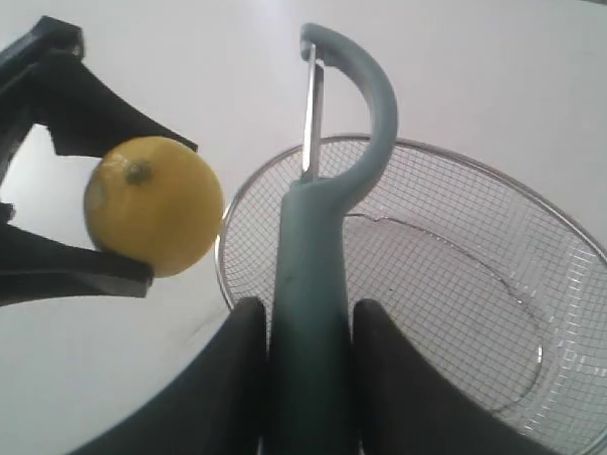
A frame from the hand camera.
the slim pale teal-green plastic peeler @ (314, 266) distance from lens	11.1 cm.
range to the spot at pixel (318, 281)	10.9 cm.
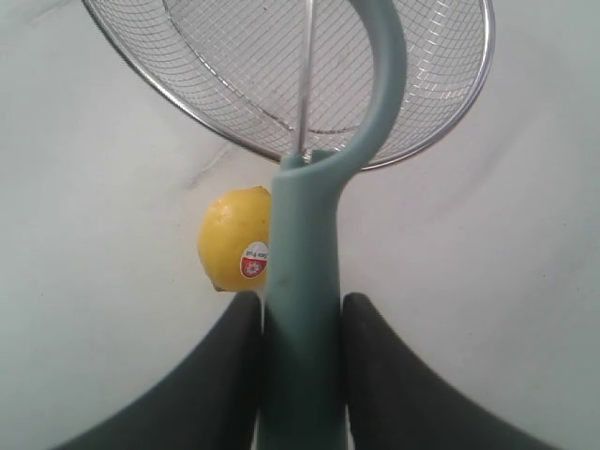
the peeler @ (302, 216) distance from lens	11.3 cm.
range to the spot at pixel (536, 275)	31.8 cm.
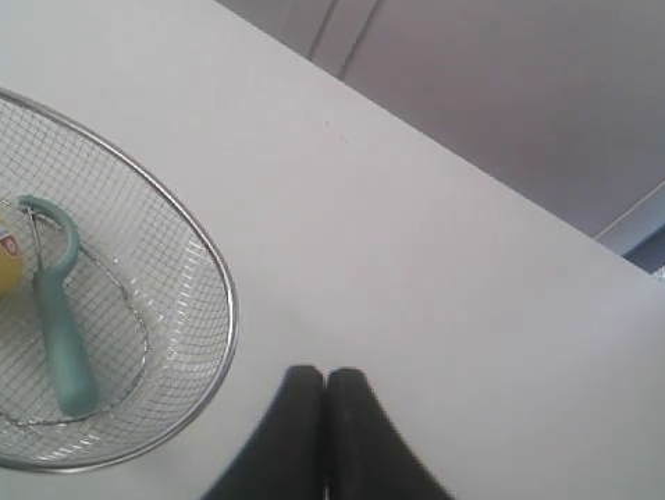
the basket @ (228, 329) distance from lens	42.9 cm.
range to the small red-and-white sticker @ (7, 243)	42.2 cm.
